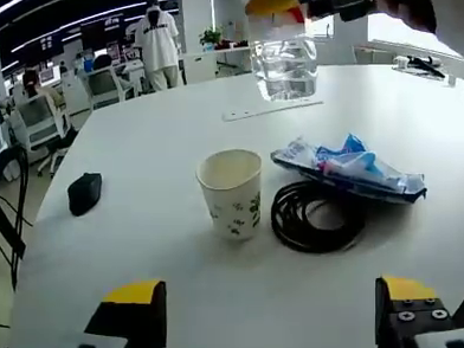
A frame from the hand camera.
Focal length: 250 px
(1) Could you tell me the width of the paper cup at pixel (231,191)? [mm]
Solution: ~54 mm.
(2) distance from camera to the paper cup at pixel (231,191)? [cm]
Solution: ~22 cm.
